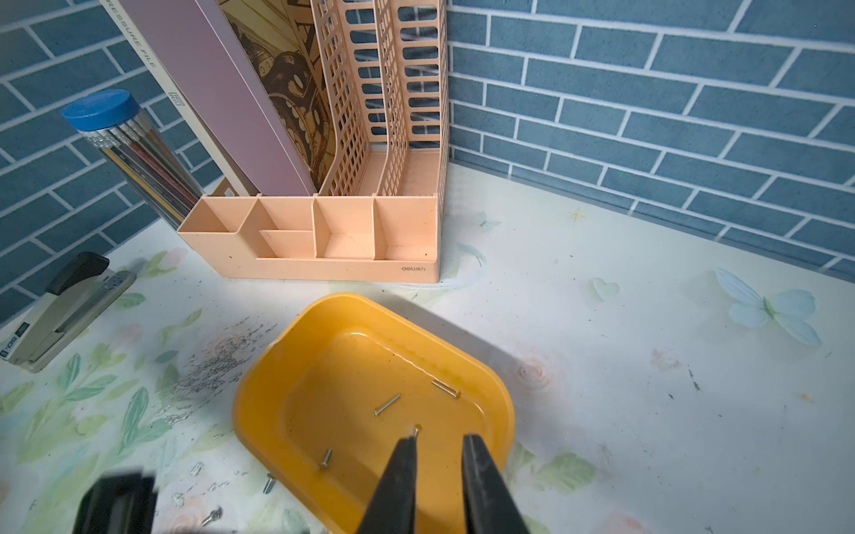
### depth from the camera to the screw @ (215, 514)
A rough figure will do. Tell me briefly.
Somewhere near 29 cm.

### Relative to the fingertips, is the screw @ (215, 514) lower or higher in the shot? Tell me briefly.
The screw @ (215, 514) is lower in the shot.

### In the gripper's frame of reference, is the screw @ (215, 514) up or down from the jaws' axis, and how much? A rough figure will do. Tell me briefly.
Move the gripper 23 cm down.

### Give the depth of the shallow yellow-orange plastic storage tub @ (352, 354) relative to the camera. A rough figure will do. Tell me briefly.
Somewhere near 37 cm.

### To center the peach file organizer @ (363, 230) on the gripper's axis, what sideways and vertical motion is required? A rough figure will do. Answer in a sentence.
It's 10 cm left and 5 cm down in the gripper's frame.

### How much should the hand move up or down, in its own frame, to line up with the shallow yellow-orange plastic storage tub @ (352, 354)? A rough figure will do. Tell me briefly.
Shift 16 cm down.

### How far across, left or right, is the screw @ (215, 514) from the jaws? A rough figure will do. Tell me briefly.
Roughly 21 cm left for the screw @ (215, 514).

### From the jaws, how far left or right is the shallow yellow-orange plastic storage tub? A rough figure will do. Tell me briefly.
I'd say 10 cm left.

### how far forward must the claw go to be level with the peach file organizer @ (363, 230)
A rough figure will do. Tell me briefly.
36 cm forward.

